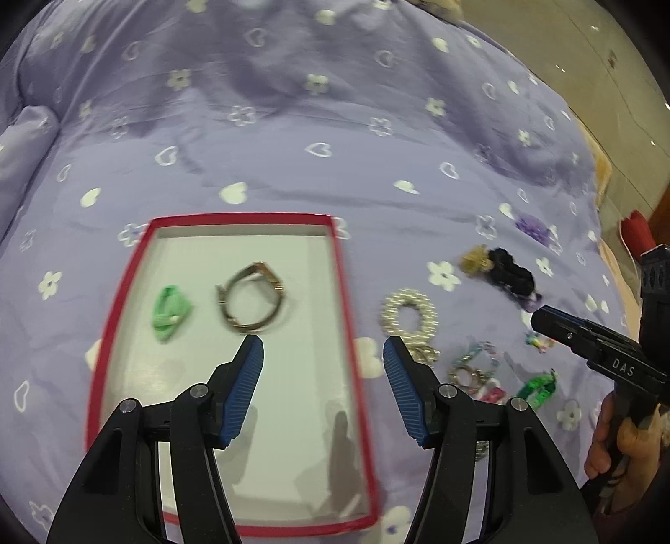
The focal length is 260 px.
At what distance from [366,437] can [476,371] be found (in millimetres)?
136

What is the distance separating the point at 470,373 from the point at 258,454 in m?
0.20

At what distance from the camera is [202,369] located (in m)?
0.18

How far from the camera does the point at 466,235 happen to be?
322 millimetres

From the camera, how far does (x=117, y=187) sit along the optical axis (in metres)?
0.28

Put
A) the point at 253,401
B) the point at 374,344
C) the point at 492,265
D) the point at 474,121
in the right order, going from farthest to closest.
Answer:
the point at 474,121 > the point at 492,265 > the point at 374,344 > the point at 253,401

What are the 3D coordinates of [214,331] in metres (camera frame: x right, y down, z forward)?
(-0.094, 0.049, 0.207)

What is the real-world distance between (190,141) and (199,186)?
0.09 m

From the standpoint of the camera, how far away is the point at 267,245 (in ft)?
0.90

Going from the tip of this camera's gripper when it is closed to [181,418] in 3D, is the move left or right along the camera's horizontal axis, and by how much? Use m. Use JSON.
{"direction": "left", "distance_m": 0.042}

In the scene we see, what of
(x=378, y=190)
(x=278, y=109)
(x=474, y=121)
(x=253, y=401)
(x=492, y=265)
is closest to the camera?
(x=253, y=401)

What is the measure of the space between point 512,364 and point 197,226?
1.261ft

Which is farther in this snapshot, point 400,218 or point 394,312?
point 400,218

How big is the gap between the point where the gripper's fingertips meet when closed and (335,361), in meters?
0.08

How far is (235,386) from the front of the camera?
84 mm

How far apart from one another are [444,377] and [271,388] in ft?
0.49

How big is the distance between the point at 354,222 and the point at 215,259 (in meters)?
0.17

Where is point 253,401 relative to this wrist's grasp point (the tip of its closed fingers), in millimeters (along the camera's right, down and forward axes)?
(-53, 61, 45)

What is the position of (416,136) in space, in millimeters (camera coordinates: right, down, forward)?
(178, -265, 420)

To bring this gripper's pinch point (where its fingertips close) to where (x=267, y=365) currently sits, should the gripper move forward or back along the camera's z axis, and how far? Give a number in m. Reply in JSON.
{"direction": "forward", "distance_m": 0.065}

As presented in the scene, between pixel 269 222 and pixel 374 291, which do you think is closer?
pixel 374 291

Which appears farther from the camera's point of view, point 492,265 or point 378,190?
point 378,190

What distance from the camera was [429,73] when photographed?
364 mm

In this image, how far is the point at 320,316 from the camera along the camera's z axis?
230 millimetres

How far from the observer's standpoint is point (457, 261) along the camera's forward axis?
11.54 inches

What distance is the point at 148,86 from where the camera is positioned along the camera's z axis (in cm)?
27.4

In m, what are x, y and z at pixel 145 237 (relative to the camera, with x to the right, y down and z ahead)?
(-0.195, -0.041, 0.232)
